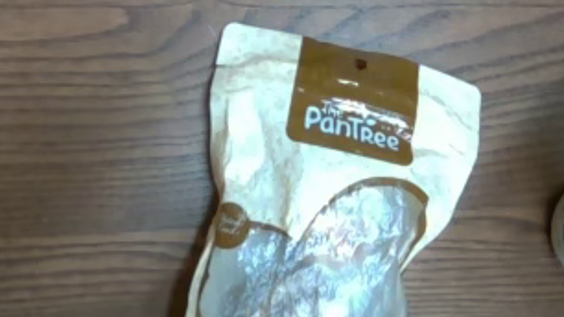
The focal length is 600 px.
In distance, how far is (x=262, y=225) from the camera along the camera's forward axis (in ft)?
1.006

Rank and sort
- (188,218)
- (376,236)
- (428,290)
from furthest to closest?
1. (428,290)
2. (188,218)
3. (376,236)

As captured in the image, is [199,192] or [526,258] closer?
[199,192]

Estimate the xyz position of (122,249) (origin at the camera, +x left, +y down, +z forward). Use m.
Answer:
(0.088, 0.050, 0.327)

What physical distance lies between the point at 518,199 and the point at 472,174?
0.112ft

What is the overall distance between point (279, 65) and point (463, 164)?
0.117 meters

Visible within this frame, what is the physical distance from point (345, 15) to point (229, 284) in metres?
0.167

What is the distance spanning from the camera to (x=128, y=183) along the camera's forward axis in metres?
0.329

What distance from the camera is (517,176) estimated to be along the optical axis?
365mm

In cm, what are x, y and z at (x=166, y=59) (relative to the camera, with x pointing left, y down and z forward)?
(6.4, -5.4, 33.4)

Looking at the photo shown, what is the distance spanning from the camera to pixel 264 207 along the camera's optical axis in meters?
0.308

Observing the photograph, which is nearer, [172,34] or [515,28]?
[172,34]

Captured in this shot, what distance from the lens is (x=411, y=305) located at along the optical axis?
1.158 feet

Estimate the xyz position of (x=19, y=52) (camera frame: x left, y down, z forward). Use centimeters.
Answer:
(14.1, -5.6, 32.2)

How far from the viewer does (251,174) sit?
0.312m

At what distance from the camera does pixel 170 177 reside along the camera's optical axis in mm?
332

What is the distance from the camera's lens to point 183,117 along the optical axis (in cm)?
33.5

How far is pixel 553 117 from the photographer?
1.215 feet

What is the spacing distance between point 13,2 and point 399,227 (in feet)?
0.780

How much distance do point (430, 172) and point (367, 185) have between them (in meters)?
0.039

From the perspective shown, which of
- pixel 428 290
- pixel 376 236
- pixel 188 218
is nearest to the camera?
pixel 376 236

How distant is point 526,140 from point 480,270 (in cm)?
8.4

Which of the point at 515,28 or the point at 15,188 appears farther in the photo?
the point at 515,28
